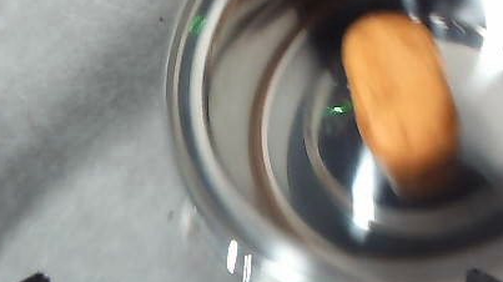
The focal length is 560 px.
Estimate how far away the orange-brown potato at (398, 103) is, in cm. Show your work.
True span ≈ 5.0 cm
Endpoints: (354, 116), (449, 89)
Span in pixels = sqrt((449 - 354)^2 + (116 - 89)^2) = 99 px
Distance = focal length * true span / span in pixels = 560 * 5.0 / 99 = 28.3 cm
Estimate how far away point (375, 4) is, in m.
0.34
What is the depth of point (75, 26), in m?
0.53
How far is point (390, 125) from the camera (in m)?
0.29
